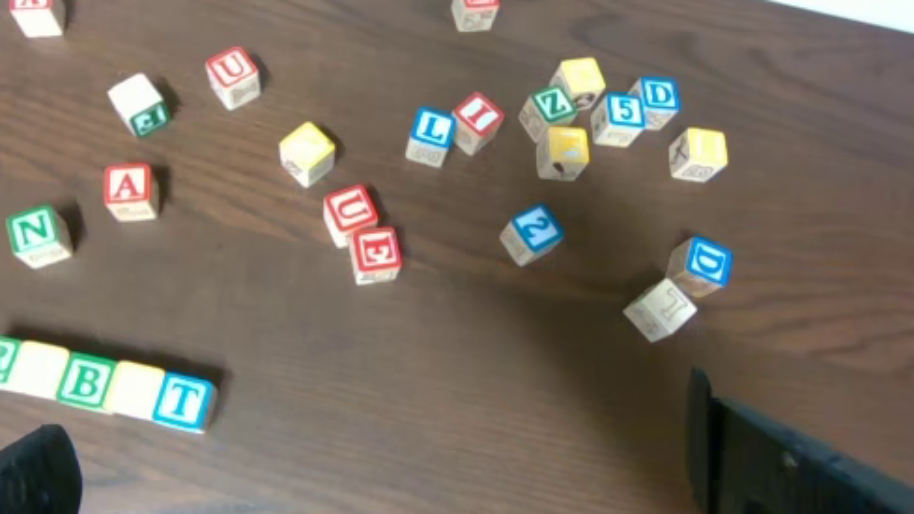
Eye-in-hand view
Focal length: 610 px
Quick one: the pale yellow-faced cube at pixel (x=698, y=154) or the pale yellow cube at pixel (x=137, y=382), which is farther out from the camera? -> the pale yellow-faced cube
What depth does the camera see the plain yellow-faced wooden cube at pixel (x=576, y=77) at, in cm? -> 48.9 cm
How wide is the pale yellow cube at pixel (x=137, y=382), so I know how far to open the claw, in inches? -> 1.2 in
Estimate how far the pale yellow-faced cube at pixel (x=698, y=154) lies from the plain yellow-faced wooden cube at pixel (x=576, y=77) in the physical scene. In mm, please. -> 112 mm
